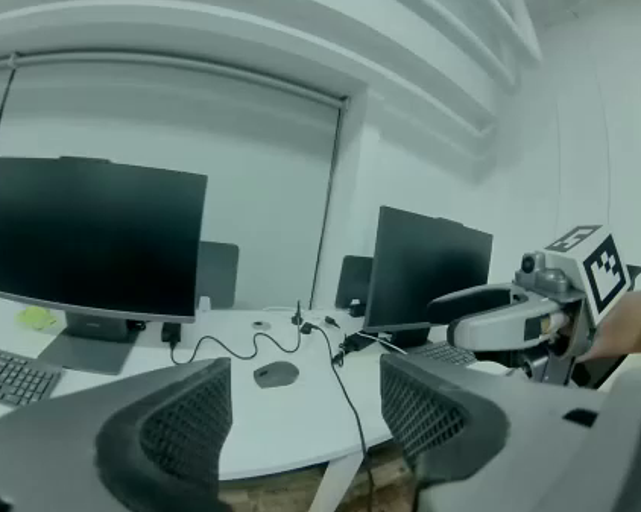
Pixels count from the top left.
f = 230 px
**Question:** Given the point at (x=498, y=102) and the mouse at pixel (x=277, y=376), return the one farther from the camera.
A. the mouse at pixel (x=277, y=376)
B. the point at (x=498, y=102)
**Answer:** B.

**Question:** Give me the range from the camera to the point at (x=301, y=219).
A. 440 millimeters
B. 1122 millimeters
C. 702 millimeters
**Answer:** B.

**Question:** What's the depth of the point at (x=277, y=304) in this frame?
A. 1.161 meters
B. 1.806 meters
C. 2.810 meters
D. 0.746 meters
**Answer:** A.

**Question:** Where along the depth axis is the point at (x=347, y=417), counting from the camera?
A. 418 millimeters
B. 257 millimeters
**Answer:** A.

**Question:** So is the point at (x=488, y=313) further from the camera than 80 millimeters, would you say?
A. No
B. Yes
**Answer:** B.

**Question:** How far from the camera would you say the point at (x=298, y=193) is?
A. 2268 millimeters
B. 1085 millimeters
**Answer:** B.

